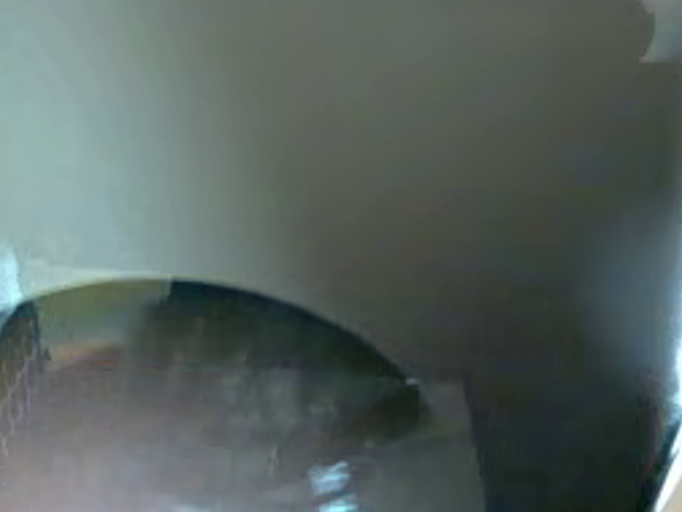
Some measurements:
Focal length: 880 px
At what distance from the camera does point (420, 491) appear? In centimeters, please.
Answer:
8
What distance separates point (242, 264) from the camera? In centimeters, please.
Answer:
7
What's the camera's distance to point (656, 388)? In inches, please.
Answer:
3
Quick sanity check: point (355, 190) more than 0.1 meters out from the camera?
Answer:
no
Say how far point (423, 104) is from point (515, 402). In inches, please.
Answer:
1
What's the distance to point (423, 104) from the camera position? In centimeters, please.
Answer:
6
